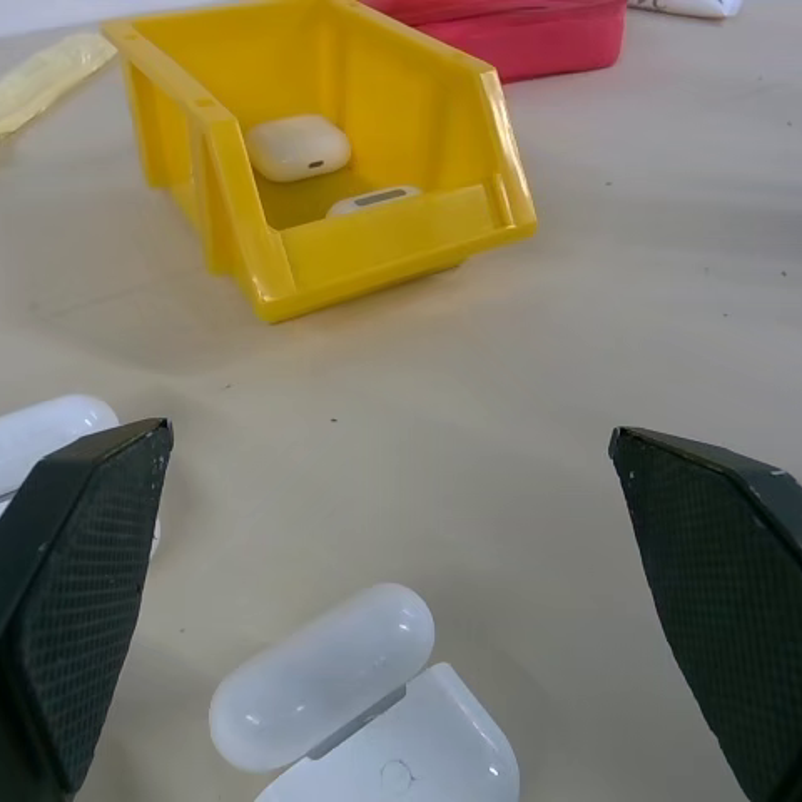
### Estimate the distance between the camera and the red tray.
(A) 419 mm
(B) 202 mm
(A) 419 mm

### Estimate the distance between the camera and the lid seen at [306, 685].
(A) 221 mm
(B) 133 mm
(B) 133 mm

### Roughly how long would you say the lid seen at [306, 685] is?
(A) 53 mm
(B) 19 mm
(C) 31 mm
(A) 53 mm

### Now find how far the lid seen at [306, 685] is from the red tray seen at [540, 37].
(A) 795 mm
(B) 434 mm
(B) 434 mm

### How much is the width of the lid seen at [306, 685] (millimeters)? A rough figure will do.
22 mm.

